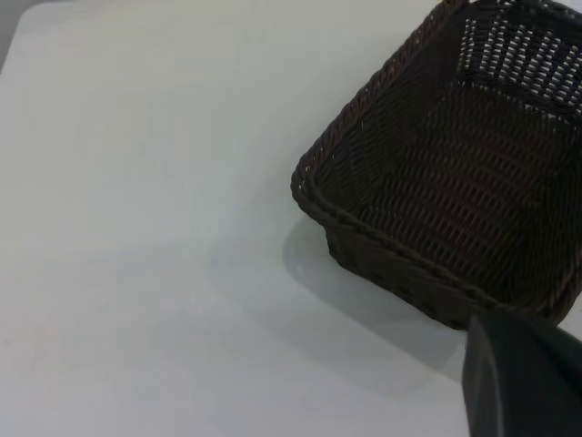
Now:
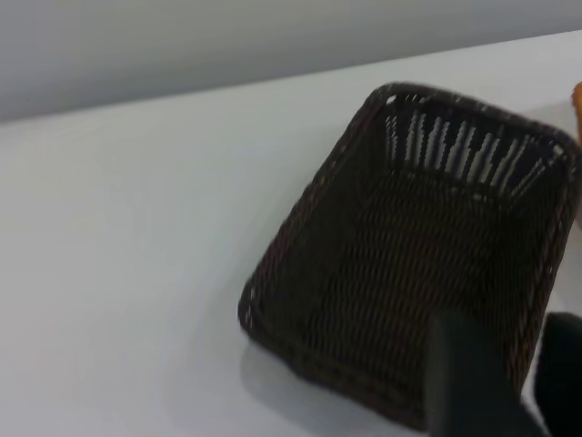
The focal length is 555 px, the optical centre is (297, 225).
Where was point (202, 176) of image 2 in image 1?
[265, 69]
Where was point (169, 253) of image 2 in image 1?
[226, 138]
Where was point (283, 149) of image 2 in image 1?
[351, 51]
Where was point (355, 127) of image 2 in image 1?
[433, 20]
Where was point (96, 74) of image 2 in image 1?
out of view
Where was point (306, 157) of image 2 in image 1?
[375, 61]
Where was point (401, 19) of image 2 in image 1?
out of view
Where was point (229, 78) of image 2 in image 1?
out of view
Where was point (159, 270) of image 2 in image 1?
[215, 153]
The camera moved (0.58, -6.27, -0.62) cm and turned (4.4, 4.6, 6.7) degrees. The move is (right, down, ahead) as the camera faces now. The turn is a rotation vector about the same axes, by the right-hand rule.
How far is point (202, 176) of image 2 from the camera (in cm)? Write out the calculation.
In image 1: (265, 69)
Lens distortion: small
Corrected for the turn = (265, 69) rotated by (-4.4, -4.6, -6.7) degrees = (206, 120)
Parallax in y = 120 - 176 = -56 px
Pixels from centre = 120 - 225 = -105 px
Depth = (focal length × move down - pixels from centre × move ahead) / parallax = (555 × (-6.27) - (-105) × (-0.62)) / (-56) = (-3479.85 - 65.1) / (-56) = -3544.95 / (-56) = 63.3 cm
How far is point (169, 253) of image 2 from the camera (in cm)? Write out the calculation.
In image 1: (226, 138)
Lens distortion: small
Corrected for the turn = (226, 138) rotated by (-4.4, -4.6, -6.7) degrees = (174, 192)
Parallax in y = 192 - 253 = -61 px
Pixels from centre = 192 - 225 = -33 px
Depth = (focal length × move down - pixels from centre × move ahead) / parallax = (555 × (-6.27) - (-33) × (-0.62)) / (-61) = (-3479.85 - 20.46) / (-61) = -3500.31 / (-61) = 57.4 cm
